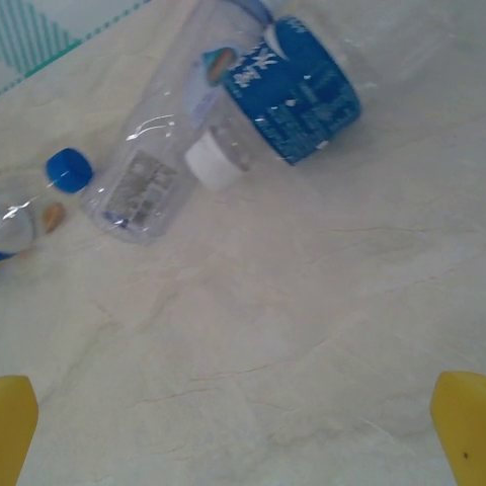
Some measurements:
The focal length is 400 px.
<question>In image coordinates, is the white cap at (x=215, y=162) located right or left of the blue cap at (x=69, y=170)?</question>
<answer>Right.</answer>
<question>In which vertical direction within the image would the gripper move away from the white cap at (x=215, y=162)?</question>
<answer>Down.</answer>
